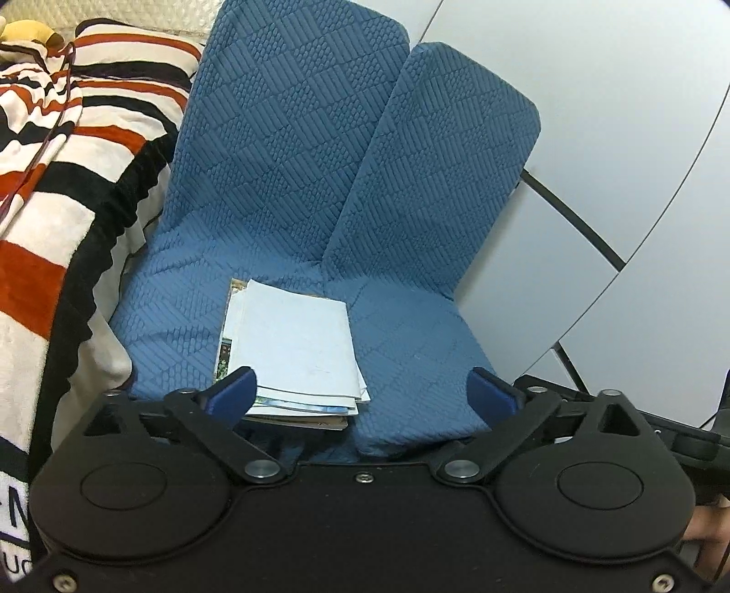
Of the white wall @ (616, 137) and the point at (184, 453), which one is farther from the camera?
The white wall @ (616, 137), by depth.
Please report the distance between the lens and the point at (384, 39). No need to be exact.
The point at (384, 39) sits about 51cm away.
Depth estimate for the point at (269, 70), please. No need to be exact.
About 50cm from the camera.
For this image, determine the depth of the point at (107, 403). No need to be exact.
The camera is 8cm from the point at (107, 403).
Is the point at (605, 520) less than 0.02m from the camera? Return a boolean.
False
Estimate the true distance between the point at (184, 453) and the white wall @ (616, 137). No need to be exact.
approx 86cm
